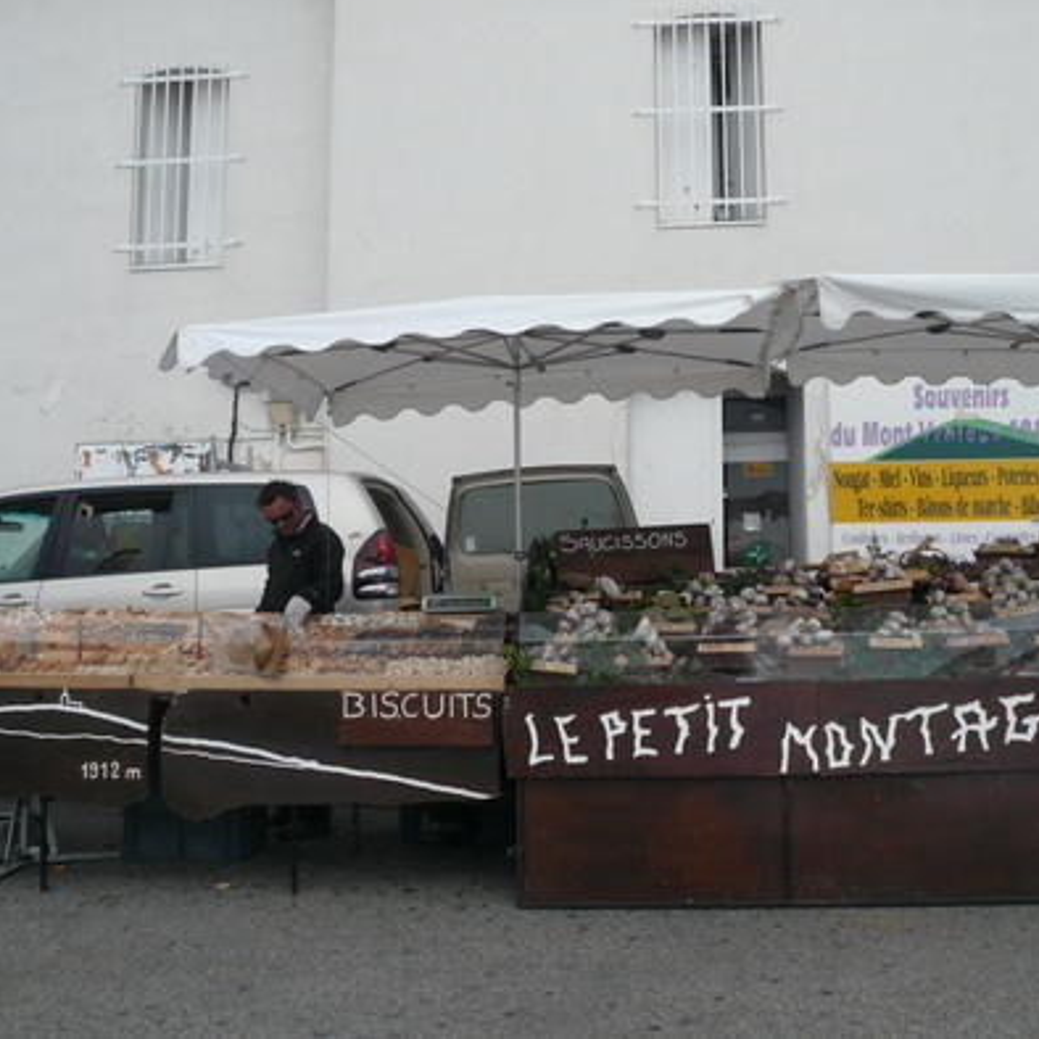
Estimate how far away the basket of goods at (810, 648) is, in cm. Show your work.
Edge pixels: (777, 651), (845, 651)
True span ≈ 29.8 cm
Span in pixels = 845 - 777 = 68 px
Focal length ≈ 1170 px
Distance from the camera = focal length × true span / span in pixels = 1170 × 29.8 / 68 = 512.7 cm
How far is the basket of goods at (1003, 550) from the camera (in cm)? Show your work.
Edge pixels: (974, 551), (1034, 551)
True span ≈ 37.2 cm
Span in pixels = 1034 - 974 = 60 px
Distance from the camera = focal length × true span / span in pixels = 1170 × 37.2 / 60 = 725.4 cm
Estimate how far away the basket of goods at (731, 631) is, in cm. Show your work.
Edge pixels: (728, 597), (728, 674)
True span ≈ 33.3 cm
Span in pixels = 674 - 597 = 77 px
Distance from the camera = focal length × true span / span in pixels = 1170 × 33.3 / 77 = 506.0 cm
